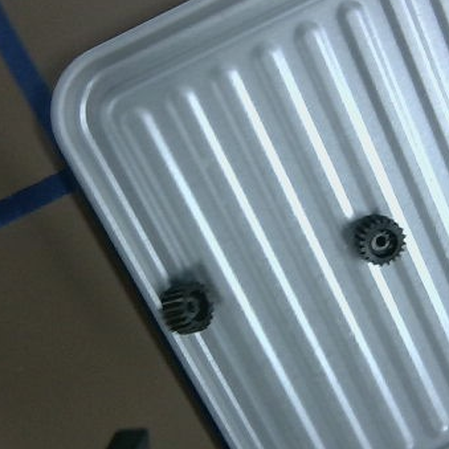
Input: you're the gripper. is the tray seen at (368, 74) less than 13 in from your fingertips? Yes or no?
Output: Yes
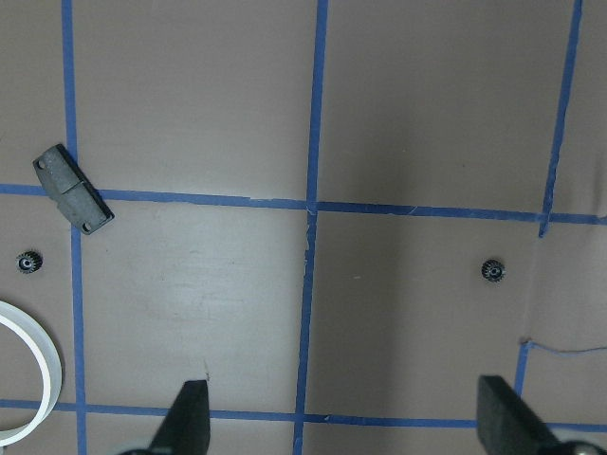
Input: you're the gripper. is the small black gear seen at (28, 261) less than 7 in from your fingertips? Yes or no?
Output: No
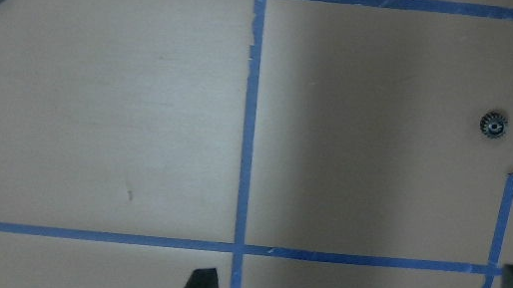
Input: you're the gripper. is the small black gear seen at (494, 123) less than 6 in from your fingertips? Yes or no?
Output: No
